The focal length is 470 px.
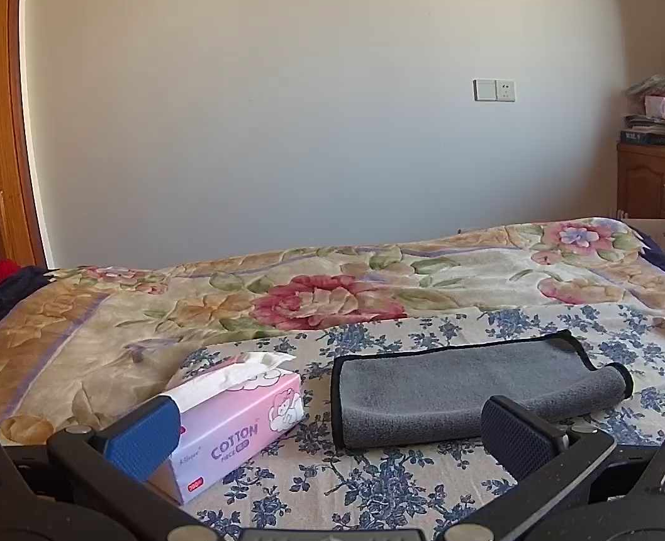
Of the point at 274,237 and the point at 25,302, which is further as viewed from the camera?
the point at 274,237

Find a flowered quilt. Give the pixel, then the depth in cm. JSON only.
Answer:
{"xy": [329, 289], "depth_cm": 88.6}

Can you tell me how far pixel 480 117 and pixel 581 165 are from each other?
0.50m

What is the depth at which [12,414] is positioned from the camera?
48.1 centimetres

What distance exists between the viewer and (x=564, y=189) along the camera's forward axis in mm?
1803

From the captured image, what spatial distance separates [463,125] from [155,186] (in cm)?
124.7

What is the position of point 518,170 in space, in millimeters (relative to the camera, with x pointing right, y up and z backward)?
(755, 411, -1781)

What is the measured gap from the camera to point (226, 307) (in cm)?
84.4

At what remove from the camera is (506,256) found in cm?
95.8

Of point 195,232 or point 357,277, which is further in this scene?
point 195,232

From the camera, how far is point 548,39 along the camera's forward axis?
63.64 inches

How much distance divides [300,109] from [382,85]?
0.33 m

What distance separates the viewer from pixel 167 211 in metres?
1.80

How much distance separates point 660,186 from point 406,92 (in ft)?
3.50

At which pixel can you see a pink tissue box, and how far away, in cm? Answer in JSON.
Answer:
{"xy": [235, 422], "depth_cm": 36.7}

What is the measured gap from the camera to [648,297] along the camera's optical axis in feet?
2.30

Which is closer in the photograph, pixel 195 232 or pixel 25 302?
pixel 25 302

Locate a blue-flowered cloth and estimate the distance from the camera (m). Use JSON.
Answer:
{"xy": [392, 485], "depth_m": 0.345}

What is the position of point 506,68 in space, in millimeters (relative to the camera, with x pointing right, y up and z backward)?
(690, 811, -1661)

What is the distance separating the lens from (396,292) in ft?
2.80
